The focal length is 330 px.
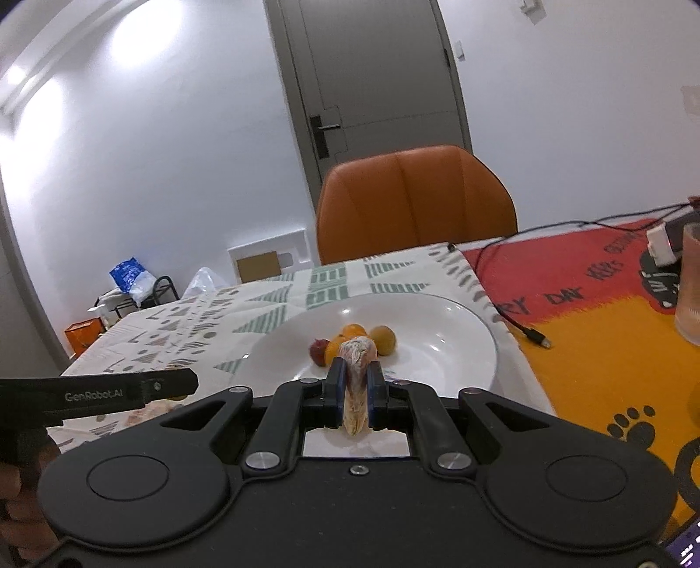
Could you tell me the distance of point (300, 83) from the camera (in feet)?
4.631

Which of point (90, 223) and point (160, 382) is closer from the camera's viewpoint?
point (160, 382)

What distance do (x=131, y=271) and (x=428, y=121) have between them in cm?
192.4

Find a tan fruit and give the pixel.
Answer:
[383, 341]

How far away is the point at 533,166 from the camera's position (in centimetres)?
102.9

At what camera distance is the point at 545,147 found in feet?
2.964

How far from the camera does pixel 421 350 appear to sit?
0.913 feet

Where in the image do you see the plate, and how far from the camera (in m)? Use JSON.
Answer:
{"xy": [458, 332], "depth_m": 0.260}

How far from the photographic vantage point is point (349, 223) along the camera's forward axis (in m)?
0.721

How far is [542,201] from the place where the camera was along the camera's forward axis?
1.035 metres

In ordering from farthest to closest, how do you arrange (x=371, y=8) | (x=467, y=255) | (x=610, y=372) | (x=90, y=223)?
(x=90, y=223)
(x=371, y=8)
(x=467, y=255)
(x=610, y=372)

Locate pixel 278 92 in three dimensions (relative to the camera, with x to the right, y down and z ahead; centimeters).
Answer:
(-41.8, -100.7, 142.3)

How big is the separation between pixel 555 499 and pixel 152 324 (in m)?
0.608

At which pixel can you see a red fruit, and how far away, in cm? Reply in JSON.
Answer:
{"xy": [318, 349], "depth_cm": 29.1}

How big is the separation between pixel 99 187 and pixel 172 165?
617mm

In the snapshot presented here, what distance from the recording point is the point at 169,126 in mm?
1445

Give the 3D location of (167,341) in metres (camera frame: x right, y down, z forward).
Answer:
(-0.282, 0.079, 0.415)

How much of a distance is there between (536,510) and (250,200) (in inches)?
70.95

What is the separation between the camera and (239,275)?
175.6 cm

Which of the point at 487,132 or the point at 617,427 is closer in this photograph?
the point at 617,427

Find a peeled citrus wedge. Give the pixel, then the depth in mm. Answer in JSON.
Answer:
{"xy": [357, 362], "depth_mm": 128}
